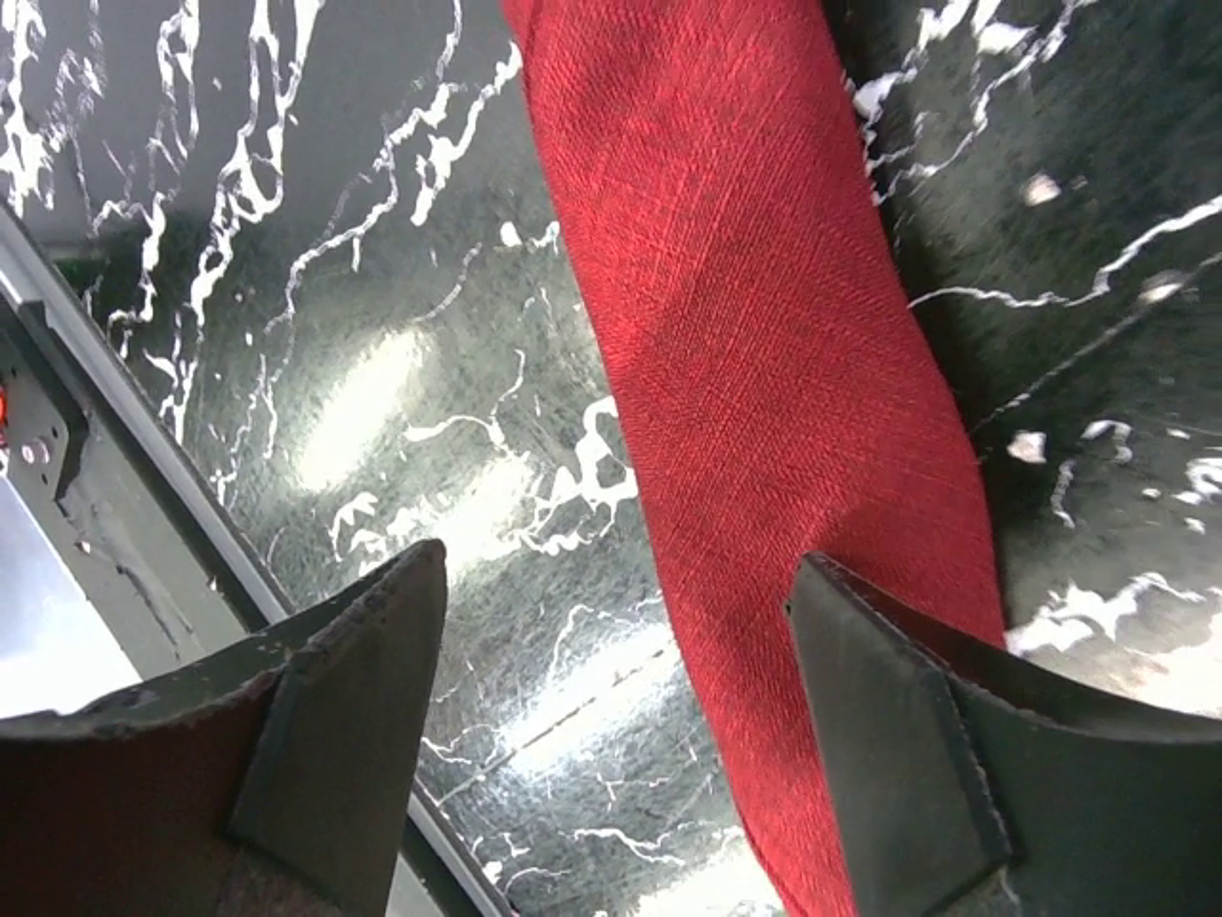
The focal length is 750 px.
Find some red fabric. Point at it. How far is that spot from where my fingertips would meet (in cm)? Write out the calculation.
Where the fingertips would meet: pixel (609, 564), depth ≈ 14.9 cm
Red fabric: pixel (791, 421), depth ≈ 14.2 cm
Ahead = object depth − fingertip depth = 14.2 − 14.9 = -0.7 cm
Right of the fingertips ≈ 3.4 cm
Down from the fingertips ≈ -2.8 cm
Distance = √(ahead² + right² + down²) = √((-0.7)² + 3.4² + (-2.8)²) = 4.5 cm
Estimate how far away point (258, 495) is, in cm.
30.4
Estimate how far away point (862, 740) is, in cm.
10.6
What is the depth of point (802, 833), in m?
0.15
